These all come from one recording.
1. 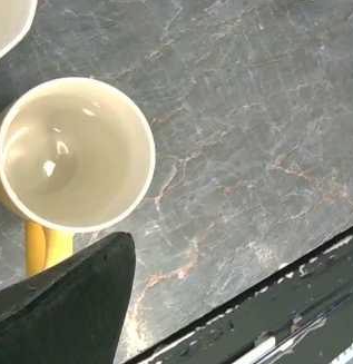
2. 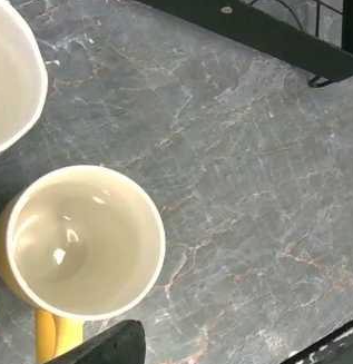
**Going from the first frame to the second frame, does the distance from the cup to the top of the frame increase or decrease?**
increase

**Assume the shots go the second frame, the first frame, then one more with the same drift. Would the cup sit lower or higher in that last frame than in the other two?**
higher

